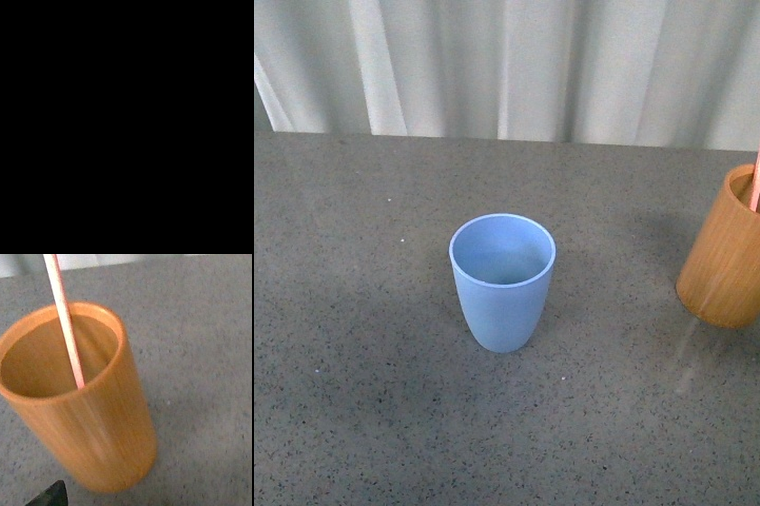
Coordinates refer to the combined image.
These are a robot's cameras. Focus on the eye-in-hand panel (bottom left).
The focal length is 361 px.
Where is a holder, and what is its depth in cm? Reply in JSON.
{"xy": [76, 401], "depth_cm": 18.8}
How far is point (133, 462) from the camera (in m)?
0.265
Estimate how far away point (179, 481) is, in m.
0.288
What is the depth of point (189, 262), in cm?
46.6
